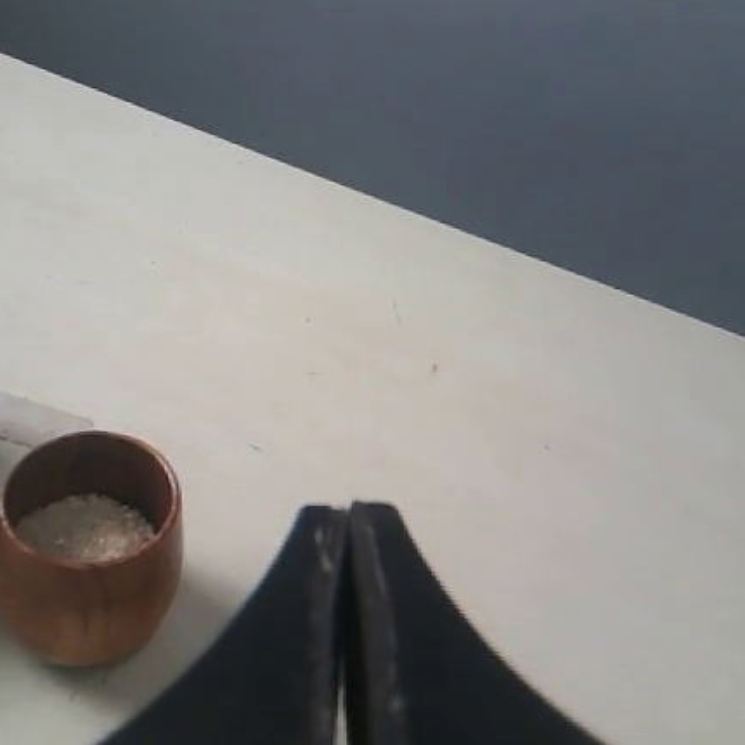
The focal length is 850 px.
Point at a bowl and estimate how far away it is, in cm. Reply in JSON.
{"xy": [77, 614], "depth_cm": 31.4}
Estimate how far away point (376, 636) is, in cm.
8.3
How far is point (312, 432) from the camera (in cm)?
48.6
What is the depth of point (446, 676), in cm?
7.5
